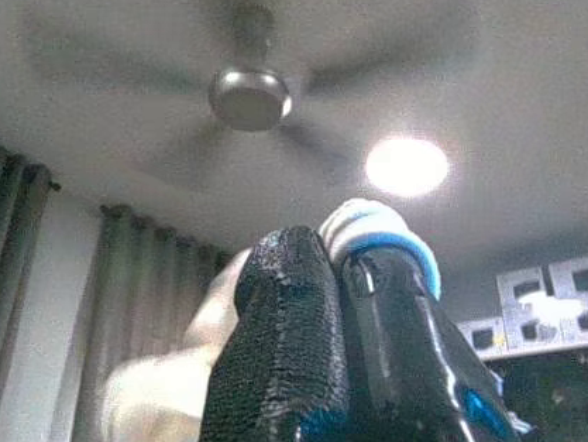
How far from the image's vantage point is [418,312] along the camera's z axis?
0.07 meters

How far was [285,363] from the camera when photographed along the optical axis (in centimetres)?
6.2

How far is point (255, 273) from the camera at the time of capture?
7.9 cm

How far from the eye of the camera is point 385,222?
91 mm

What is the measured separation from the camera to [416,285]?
7.7 cm

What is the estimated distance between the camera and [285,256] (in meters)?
0.08

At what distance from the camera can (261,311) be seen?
7.0 centimetres

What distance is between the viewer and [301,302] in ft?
0.23
